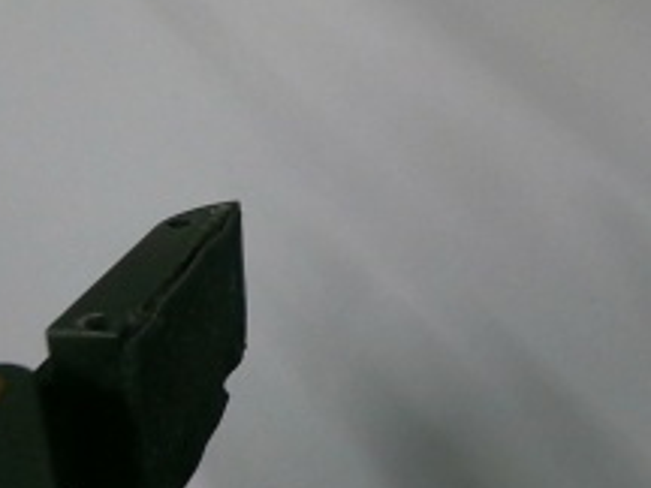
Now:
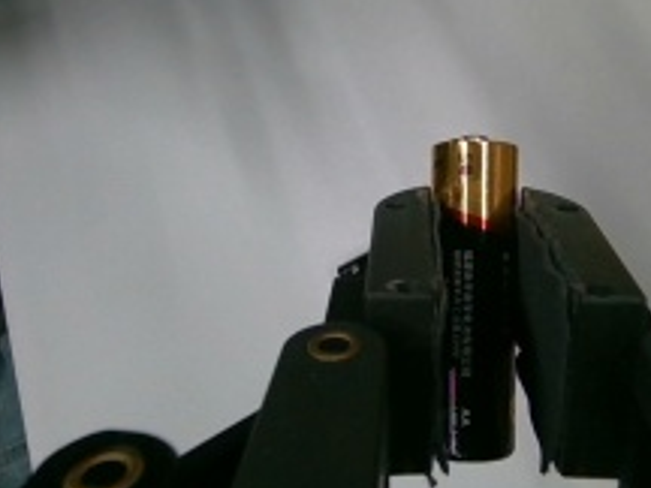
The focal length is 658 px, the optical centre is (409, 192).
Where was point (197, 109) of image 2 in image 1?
out of view
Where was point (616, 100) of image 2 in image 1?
out of view
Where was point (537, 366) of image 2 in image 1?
on the gripper
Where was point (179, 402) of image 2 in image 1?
out of view
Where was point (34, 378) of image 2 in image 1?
out of view
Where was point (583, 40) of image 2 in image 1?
out of view
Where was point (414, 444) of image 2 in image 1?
on the gripper
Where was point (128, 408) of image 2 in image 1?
out of view
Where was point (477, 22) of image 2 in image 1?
out of view
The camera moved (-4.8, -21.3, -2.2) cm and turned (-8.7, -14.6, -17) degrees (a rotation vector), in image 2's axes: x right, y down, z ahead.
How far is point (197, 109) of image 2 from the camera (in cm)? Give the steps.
In image 1: out of view, so can't triangulate
Estimated depth ≈ 30.1 cm
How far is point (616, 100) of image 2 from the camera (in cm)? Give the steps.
In image 1: out of view, so can't triangulate
Estimated depth ≈ 27.7 cm
